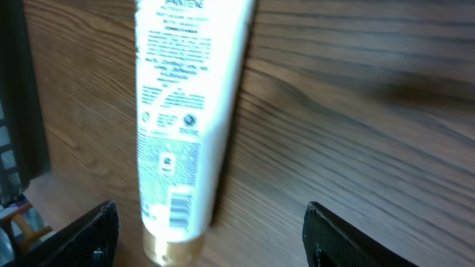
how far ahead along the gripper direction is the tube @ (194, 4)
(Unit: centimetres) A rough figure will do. I'd say 8 cm.
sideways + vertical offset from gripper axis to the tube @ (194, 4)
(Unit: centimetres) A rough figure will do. You'd move 1 cm left and 7 cm up.
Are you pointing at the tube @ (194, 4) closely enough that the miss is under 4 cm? no
